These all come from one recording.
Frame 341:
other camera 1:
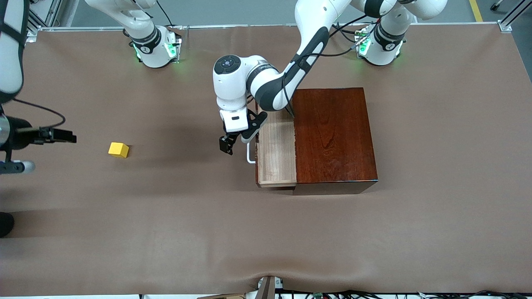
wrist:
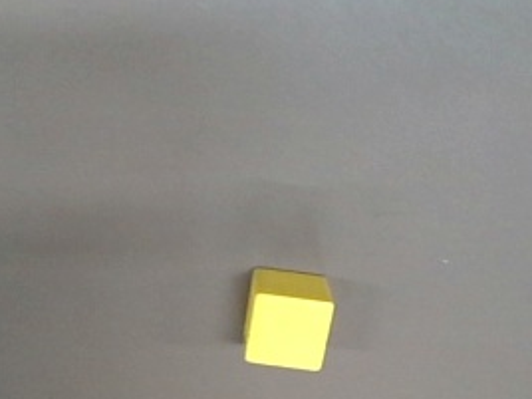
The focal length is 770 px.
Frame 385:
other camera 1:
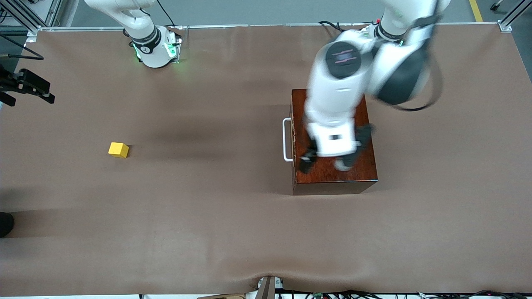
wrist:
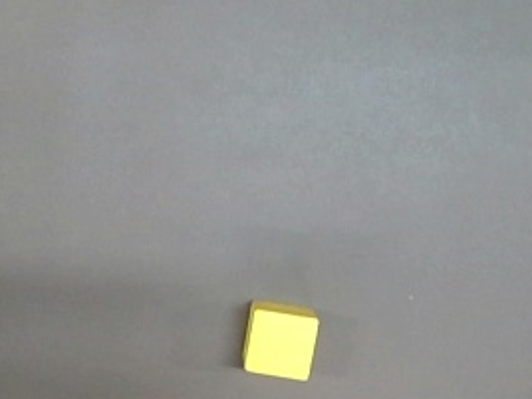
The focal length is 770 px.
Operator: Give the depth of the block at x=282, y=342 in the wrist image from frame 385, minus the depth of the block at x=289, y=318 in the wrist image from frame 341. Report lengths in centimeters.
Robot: 9.9 centimeters
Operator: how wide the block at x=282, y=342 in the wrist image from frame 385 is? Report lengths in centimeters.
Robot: about 5.7 centimeters
